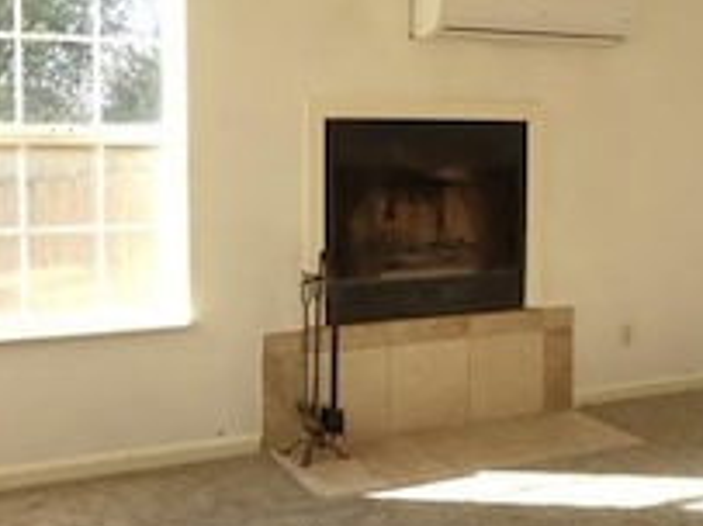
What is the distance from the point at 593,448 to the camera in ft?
14.6

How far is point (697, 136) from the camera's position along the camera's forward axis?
5205 millimetres

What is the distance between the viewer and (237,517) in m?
3.78

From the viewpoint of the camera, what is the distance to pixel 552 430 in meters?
4.69

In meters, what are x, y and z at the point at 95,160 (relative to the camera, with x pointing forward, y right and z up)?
(4.20, -0.94, 0.38)

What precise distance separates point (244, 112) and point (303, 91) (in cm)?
26

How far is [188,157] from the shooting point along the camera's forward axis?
13.9 feet

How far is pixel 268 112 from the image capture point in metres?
4.33

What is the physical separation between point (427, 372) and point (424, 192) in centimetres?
77

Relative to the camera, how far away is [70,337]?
414cm

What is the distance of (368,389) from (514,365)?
0.72m

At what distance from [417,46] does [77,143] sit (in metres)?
1.41

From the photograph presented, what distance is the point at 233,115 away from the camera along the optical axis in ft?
14.0

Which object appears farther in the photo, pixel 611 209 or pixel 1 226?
pixel 611 209

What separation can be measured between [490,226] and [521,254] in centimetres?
19

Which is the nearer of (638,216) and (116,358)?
(116,358)

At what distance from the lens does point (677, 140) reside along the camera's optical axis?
16.9 feet

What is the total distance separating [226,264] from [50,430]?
87cm

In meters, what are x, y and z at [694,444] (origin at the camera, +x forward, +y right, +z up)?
(4.47, 1.42, -0.75)

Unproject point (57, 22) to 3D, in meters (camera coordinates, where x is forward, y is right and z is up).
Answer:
(4.10, -1.06, 0.88)
